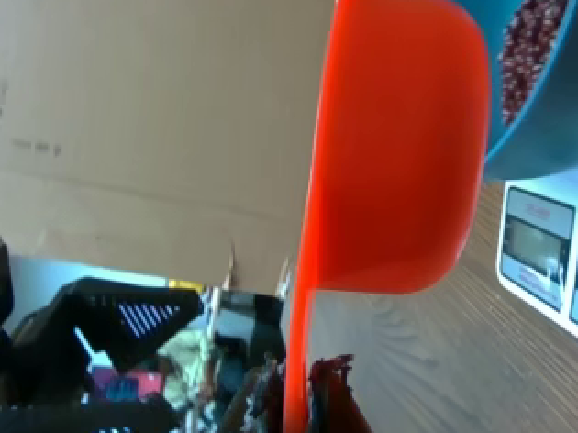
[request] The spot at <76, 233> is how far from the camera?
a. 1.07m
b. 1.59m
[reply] a.
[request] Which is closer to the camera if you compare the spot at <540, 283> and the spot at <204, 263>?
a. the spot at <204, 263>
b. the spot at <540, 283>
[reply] b.
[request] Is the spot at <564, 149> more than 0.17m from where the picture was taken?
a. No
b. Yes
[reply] b.
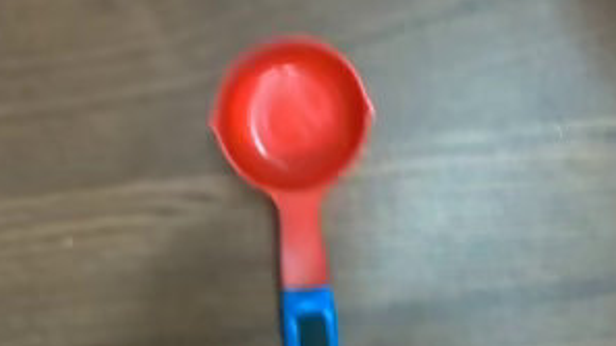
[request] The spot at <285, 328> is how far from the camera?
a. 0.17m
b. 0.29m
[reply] b.
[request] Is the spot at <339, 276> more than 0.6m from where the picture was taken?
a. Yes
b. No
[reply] b.
